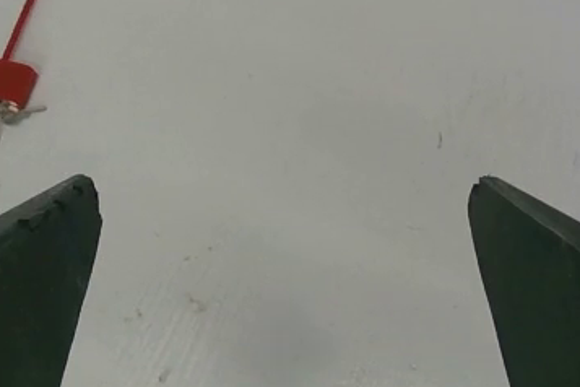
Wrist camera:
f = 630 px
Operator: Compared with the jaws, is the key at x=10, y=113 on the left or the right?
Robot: Left.
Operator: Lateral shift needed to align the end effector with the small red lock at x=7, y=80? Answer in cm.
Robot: Left: 21 cm.
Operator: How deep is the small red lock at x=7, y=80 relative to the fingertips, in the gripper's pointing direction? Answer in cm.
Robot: 23 cm.
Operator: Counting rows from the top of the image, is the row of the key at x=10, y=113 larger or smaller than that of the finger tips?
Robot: Smaller.
